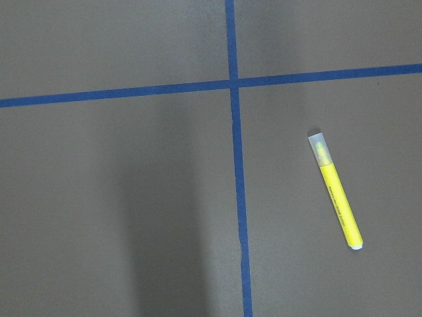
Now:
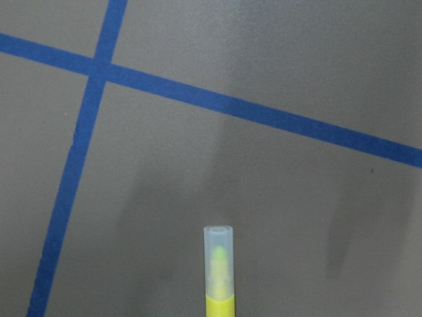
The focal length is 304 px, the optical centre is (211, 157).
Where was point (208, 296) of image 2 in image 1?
[321, 166]
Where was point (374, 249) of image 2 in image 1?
[392, 120]
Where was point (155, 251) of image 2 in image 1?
[287, 157]
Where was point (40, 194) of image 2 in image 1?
[225, 149]
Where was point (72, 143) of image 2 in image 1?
[232, 121]
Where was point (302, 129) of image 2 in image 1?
[337, 76]
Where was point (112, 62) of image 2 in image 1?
[239, 78]
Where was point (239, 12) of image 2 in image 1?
[288, 34]
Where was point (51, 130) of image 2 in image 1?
[221, 118]
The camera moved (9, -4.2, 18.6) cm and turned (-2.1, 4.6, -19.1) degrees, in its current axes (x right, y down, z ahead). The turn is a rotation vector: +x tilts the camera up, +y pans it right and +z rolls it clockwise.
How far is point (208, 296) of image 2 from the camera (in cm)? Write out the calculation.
In image 1: (321, 166)
Lens distortion: small
Corrected for the turn = (321, 166) rotated by (2.1, -4.6, 19.1) degrees = (287, 186)
Shift in y = 186 − 296 = -110 px
Pixels from centre = 186 − 157 = 29 px
Depth = (focal length × move down − pixels from centre × move ahead) / shift = (304 × (-4.2) − 29 × 18.6) / (-110) = (-1276.8 − 539.4) / (-110) = -1816.2 / (-110) = 16.5 cm
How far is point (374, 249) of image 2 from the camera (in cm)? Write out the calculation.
In image 1: (392, 120)
Lens distortion: small
Corrected for the turn = (392, 120) rotated by (2.1, -4.6, 19.1) degrees = (365, 166)
Shift in y = 166 − 249 = -83 px
Pixels from centre = 166 − 157 = 9 px
Depth = (focal length × move down − pixels from centre × move ahead) / shift = (304 × (-4.2) − 9 × 18.6) / (-83) = (-1276.8 − 167.4) / (-83) = -1444.2 / (-83) = 17.4 cm
